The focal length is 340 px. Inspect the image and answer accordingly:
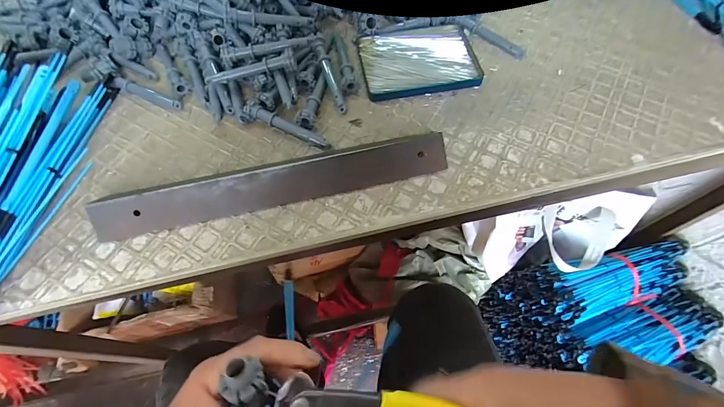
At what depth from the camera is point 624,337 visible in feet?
1.986

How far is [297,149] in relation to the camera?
342 millimetres

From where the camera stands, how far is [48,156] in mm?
312

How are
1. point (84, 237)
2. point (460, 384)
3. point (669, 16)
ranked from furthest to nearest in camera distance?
point (669, 16) > point (84, 237) > point (460, 384)

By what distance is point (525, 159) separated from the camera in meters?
0.332

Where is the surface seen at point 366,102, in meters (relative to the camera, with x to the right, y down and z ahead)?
(0.005, -0.110, 0.371)

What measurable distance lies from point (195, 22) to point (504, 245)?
676mm

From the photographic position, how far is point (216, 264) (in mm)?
290

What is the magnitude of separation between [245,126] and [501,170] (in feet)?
0.857

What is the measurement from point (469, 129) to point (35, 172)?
1.331ft

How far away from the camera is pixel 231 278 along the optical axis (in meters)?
0.937

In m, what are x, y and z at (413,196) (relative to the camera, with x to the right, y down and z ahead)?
(0.048, -0.007, 0.317)

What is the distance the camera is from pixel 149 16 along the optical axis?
402 mm

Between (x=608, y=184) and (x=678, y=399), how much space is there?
0.719 feet

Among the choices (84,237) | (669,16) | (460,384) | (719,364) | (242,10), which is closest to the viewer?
(460,384)

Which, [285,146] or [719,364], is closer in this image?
[285,146]

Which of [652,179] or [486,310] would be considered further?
[486,310]

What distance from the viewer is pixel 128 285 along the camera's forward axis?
284 mm

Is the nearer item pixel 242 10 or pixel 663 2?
pixel 242 10

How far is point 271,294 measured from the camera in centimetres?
103.5

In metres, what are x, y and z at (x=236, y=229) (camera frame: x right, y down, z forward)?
(-0.112, 0.023, 0.303)

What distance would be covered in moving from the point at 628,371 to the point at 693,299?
689mm

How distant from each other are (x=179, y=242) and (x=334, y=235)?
0.136 metres
